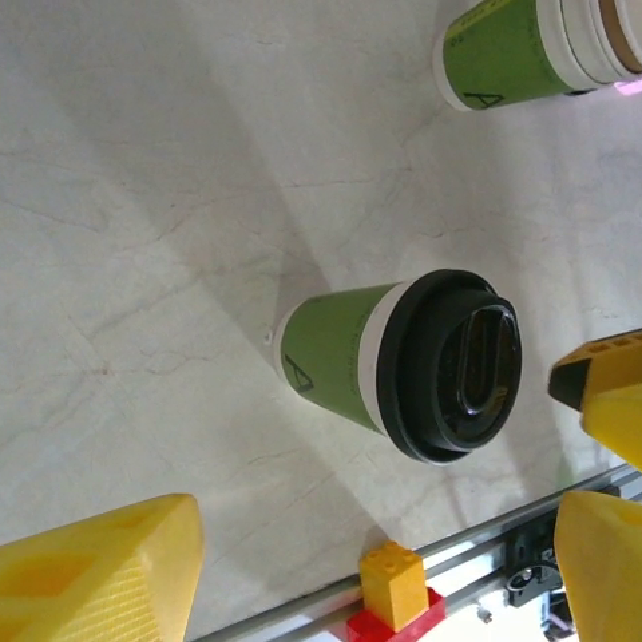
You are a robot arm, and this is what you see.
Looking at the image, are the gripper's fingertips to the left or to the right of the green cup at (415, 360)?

left

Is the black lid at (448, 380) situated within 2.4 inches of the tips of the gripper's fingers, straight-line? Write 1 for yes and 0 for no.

0

